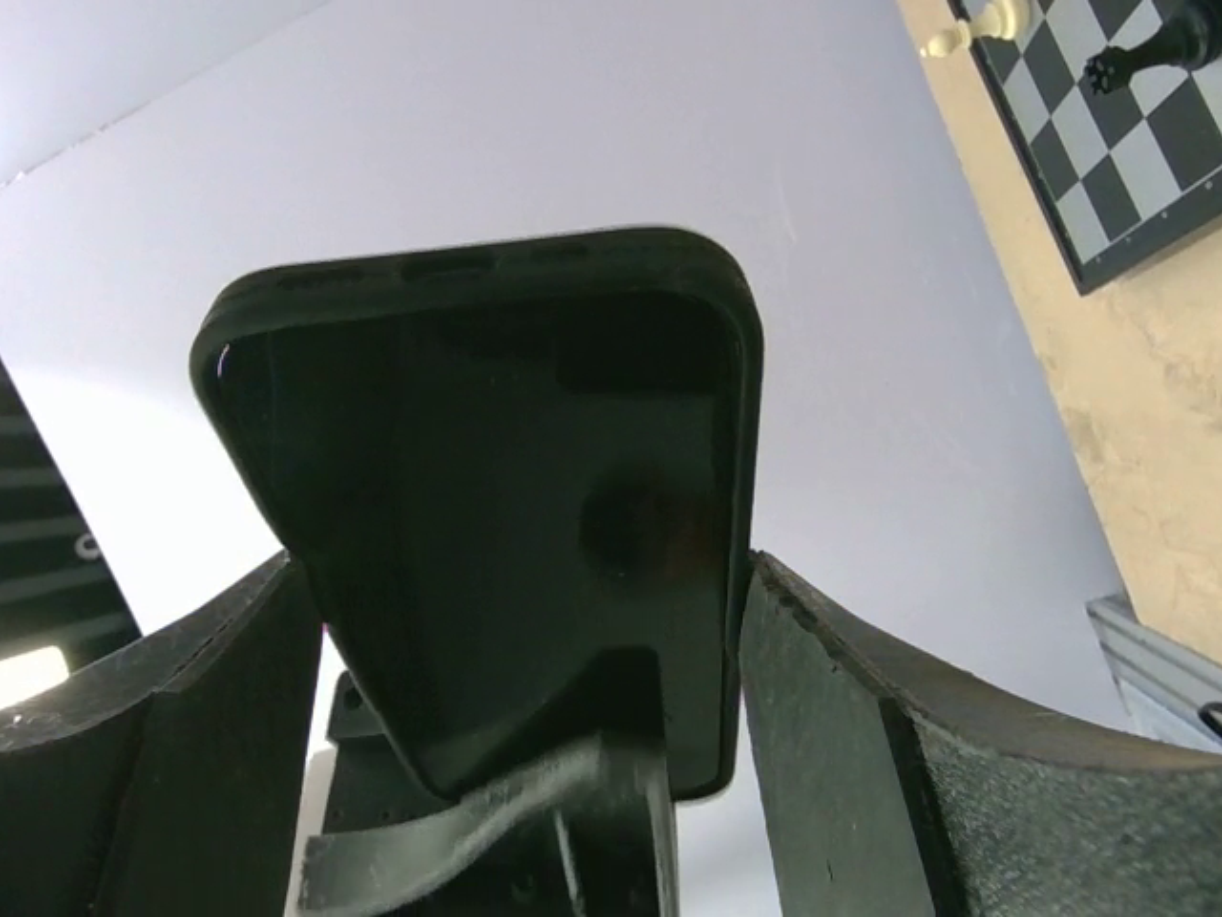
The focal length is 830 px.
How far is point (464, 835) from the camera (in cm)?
19.1
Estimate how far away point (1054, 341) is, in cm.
56.4
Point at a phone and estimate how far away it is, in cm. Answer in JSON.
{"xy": [478, 402], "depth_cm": 10.8}
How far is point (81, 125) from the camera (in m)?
0.783
